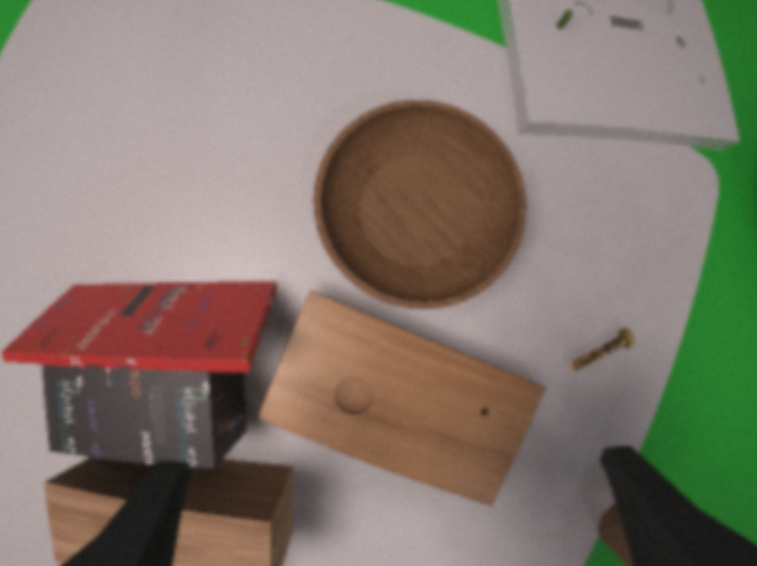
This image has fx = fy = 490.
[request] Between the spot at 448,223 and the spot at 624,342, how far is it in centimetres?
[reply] 11
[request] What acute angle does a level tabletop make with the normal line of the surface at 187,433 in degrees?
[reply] 90
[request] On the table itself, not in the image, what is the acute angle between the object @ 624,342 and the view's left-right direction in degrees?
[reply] 23
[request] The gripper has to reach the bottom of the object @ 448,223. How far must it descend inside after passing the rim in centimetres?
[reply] 2
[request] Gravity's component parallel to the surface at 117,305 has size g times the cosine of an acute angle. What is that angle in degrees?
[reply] 27
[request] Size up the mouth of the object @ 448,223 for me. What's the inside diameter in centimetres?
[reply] 9
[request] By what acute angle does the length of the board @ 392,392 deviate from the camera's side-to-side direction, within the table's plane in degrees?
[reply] 23
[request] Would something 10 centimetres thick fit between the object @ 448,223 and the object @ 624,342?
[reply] no
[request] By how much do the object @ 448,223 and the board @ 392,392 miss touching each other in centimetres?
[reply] 1
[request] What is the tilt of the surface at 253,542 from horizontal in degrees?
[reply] 0
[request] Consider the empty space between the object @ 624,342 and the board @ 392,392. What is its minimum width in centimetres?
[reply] 2
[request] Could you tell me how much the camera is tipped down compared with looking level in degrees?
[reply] 87
